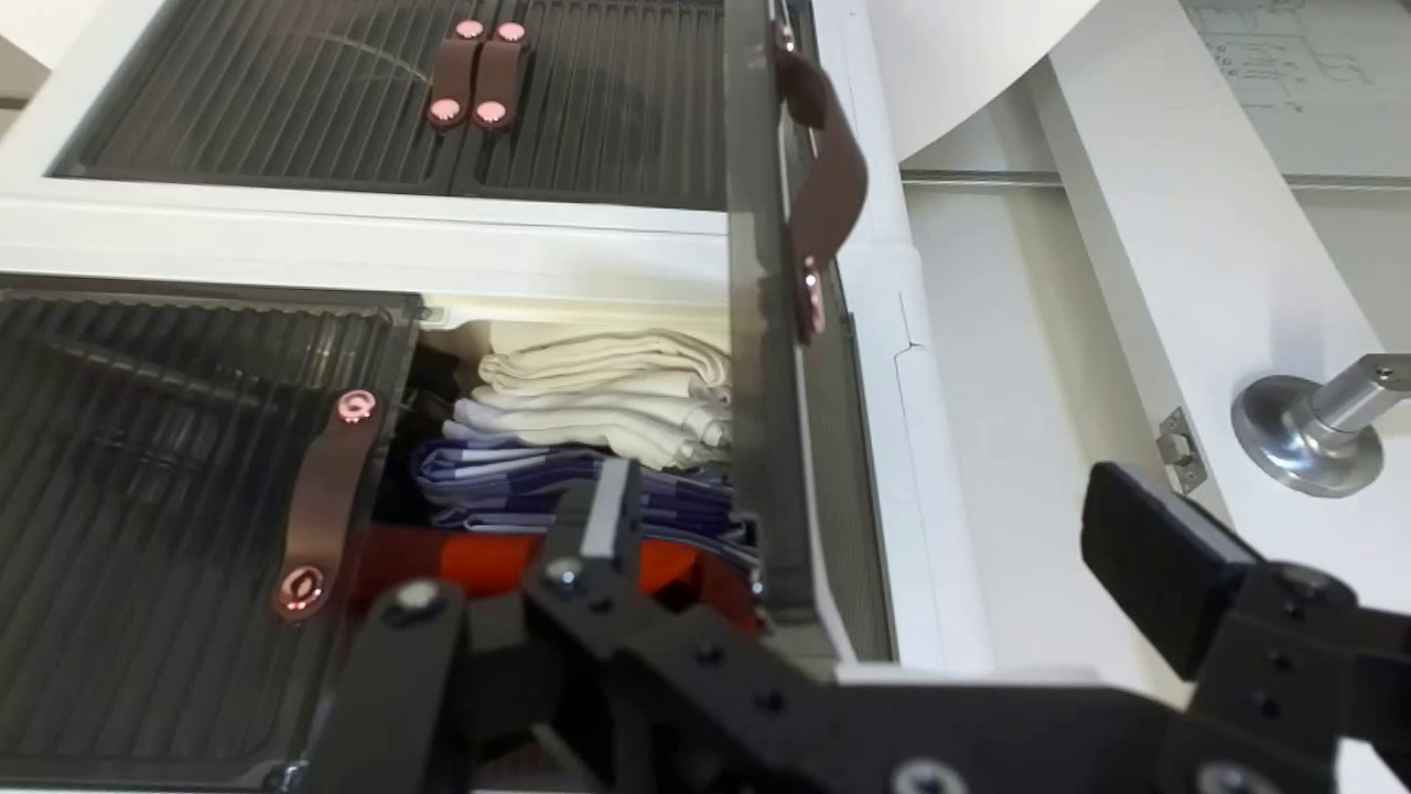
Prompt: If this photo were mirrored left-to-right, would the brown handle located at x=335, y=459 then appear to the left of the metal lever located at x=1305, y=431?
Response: no

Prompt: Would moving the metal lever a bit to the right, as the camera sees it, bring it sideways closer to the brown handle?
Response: no

